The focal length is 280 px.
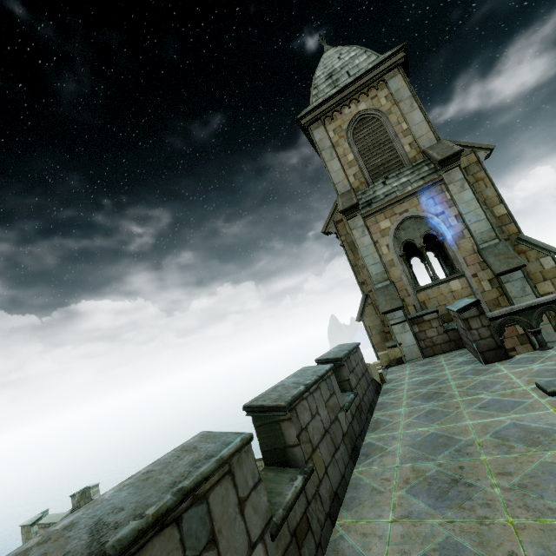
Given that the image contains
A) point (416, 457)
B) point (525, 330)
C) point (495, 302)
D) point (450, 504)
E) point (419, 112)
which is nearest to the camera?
point (450, 504)

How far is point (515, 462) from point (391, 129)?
1366 cm

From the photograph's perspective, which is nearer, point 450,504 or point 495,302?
point 450,504

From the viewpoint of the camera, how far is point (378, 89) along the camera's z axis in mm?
13539

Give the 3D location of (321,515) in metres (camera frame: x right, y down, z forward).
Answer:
(0.54, 2.90, 3.39)

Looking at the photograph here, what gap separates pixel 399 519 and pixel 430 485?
2.34 feet

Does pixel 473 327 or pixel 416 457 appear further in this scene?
pixel 473 327

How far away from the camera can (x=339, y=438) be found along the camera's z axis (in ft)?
15.4

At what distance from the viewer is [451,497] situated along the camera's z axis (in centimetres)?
335

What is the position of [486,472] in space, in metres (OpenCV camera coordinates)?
(2.68, 2.49, 3.56)

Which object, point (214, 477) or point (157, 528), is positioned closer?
point (157, 528)

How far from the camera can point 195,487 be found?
6.84ft

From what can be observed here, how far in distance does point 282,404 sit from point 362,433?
10.4 ft

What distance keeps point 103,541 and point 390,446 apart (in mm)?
4878

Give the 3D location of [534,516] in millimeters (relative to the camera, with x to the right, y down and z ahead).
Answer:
(2525, 2346, 2734)

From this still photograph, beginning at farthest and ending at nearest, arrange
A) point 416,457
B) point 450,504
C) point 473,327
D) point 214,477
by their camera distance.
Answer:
point 473,327 > point 416,457 > point 450,504 > point 214,477

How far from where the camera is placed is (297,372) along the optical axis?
5.49m

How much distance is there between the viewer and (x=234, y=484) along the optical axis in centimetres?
245

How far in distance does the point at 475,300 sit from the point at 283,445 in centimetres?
709

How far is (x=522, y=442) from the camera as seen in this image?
154 inches

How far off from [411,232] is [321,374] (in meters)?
9.30

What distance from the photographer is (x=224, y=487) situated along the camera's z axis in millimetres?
2346

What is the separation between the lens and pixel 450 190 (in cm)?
1130
